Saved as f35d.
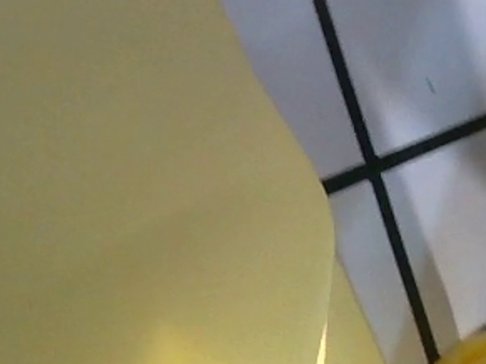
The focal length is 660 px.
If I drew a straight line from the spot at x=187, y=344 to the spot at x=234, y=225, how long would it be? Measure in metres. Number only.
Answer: 0.024
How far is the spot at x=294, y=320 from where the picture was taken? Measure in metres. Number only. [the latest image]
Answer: 0.134
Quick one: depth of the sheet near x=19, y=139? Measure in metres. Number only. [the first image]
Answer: 0.114
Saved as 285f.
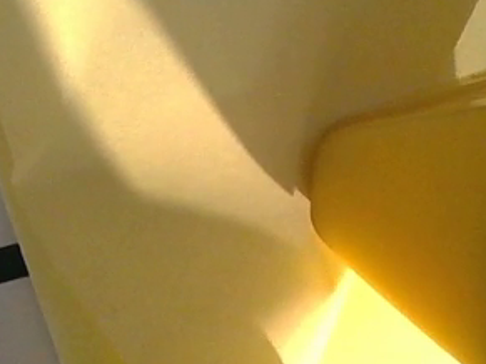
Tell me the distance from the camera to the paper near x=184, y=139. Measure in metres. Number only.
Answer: 0.084
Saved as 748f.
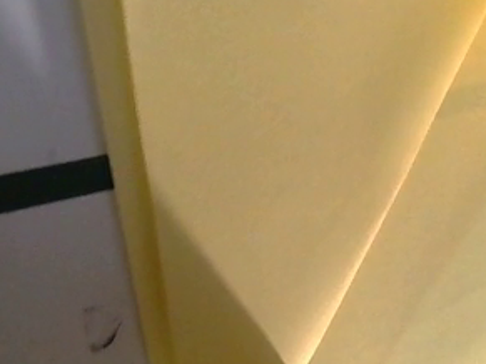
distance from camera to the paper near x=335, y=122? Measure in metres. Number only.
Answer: 0.092
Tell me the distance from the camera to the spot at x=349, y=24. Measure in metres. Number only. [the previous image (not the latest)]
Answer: 0.093
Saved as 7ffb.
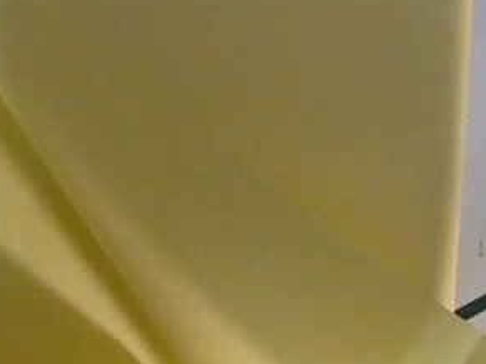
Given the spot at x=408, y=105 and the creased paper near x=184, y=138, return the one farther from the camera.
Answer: spot at x=408, y=105
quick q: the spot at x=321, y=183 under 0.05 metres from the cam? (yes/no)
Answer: No.
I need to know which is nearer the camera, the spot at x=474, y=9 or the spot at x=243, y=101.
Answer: spot at x=243, y=101
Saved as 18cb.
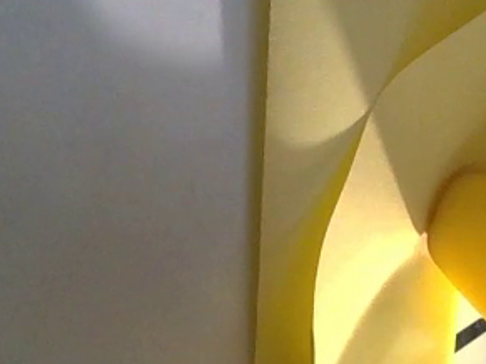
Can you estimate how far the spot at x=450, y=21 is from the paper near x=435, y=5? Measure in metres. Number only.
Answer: 0.004
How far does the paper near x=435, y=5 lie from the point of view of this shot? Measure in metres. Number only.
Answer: 0.101
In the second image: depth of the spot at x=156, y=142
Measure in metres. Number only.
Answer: 0.082
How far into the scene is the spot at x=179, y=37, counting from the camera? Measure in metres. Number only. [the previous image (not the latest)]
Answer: 0.081
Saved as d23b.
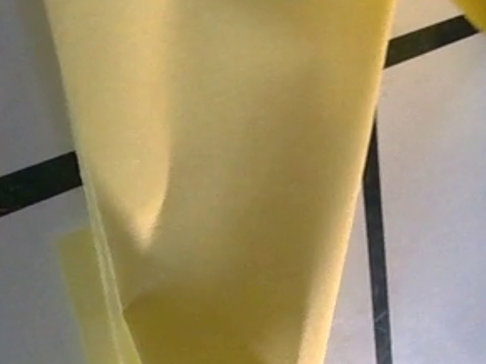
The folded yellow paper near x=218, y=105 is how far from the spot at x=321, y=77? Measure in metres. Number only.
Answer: 0.016
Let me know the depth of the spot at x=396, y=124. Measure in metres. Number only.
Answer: 0.101
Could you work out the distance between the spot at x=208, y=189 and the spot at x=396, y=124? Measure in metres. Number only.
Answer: 0.037
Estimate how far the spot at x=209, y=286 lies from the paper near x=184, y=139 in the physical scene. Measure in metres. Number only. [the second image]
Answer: 0.020
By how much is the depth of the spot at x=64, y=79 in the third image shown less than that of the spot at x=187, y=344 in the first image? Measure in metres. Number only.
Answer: 0.051
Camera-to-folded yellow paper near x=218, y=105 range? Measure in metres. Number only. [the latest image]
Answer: 0.078
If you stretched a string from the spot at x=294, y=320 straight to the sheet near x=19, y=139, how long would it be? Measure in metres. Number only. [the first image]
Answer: 0.063
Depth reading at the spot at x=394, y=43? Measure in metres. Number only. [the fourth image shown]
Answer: 0.105
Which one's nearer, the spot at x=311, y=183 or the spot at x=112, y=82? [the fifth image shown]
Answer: spot at x=112, y=82
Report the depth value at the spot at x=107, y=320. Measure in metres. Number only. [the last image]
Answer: 0.079
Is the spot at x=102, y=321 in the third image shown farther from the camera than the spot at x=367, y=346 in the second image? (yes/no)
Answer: No.
